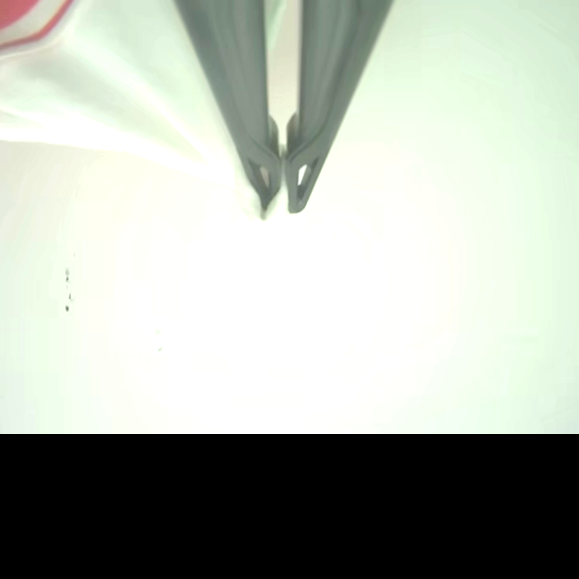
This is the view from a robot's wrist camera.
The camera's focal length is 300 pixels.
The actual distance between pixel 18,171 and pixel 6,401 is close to 36.5 cm.
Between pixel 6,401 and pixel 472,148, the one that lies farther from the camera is pixel 6,401.
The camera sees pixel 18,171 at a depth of 25.0 cm.
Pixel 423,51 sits 26.5 cm from the camera.
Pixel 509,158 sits 26.9 cm from the camera.
